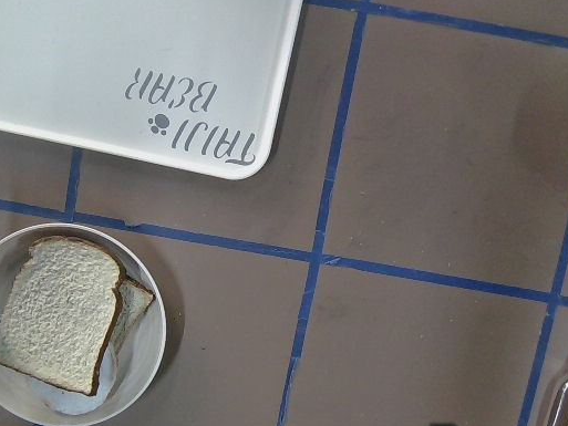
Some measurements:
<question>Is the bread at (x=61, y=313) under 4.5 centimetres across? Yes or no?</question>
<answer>No</answer>
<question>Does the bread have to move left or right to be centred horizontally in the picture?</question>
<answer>Right</answer>
